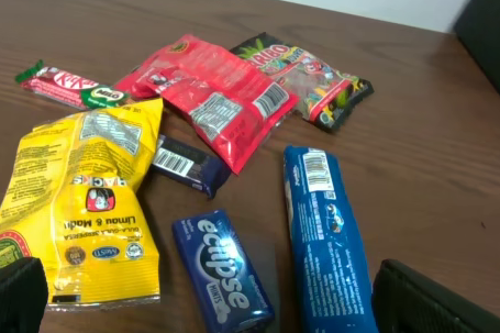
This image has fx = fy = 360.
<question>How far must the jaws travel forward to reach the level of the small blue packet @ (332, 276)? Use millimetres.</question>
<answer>84 millimetres in the pointing direction.</answer>
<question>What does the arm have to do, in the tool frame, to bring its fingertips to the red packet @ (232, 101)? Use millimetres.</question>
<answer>Using the gripper's own axes, the move from the fingertips to the red packet @ (232, 101) is 22 millimetres to the right, 27 millimetres down and 229 millimetres forward.</answer>
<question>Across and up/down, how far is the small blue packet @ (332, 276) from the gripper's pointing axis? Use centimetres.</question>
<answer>To line the gripper up with the small blue packet @ (332, 276) in its own frame, it should move 7.4 centimetres to the right and 8.5 centimetres down.</answer>
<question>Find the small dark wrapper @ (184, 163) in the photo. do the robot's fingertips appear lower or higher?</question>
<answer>The robot's fingertips are lower in the photo.</answer>
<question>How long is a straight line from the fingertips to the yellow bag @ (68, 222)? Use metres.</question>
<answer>Distance is 0.133 metres.</answer>
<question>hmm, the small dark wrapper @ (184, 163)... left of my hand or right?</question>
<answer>Left for the small dark wrapper @ (184, 163).</answer>
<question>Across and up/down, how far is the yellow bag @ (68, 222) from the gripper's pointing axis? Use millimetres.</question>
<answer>Aligning the claw with the yellow bag @ (68, 222) in the end effector's frame takes 78 millimetres to the left and 53 millimetres down.</answer>
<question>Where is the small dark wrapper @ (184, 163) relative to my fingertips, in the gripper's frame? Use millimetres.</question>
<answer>Move 18 millimetres to the left, 59 millimetres down and 176 millimetres forward.</answer>
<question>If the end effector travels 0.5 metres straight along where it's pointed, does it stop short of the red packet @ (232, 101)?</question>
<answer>Nope</answer>
